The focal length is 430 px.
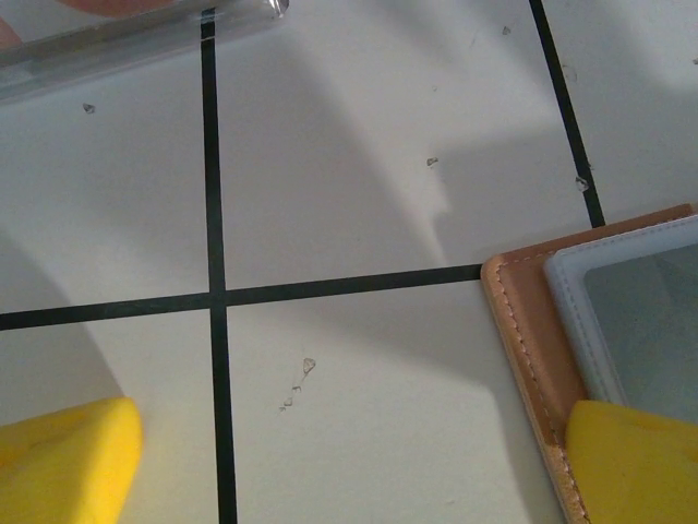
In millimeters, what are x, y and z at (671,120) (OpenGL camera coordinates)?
(93, 41, -122)

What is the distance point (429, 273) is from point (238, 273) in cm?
4.7

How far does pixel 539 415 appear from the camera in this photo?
0.098 metres

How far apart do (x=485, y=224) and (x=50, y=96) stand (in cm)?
12.2

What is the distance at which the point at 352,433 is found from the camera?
3.84 inches

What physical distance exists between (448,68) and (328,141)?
1.66 inches

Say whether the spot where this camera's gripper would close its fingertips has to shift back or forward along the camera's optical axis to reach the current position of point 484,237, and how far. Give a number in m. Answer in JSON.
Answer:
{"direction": "forward", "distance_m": 0.017}

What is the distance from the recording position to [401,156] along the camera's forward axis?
0.116 meters

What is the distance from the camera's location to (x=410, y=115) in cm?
11.9

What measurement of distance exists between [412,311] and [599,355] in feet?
0.142

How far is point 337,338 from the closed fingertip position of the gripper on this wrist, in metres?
0.019

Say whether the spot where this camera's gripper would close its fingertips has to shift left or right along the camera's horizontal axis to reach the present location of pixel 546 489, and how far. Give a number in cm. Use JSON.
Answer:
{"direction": "right", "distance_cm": 4.4}

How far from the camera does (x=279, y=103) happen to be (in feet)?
0.389

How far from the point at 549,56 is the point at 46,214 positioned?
5.72 inches

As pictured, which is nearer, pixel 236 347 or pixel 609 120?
pixel 236 347

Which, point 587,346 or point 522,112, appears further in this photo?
point 522,112

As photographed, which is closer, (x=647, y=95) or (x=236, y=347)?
(x=236, y=347)

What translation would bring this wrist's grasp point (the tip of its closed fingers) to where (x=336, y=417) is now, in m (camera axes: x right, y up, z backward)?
(-0.004, -0.001, -0.005)

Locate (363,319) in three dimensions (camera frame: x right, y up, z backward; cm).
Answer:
(0.4, -1.3, -10.4)

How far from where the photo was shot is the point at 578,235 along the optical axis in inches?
4.36

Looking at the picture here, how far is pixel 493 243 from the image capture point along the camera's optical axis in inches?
4.36

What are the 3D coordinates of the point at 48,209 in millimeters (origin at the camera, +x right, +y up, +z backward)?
(-76, 14, -108)

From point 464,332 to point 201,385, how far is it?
0.207ft

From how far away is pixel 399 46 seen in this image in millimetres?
125

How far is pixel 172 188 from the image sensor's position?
0.364 feet
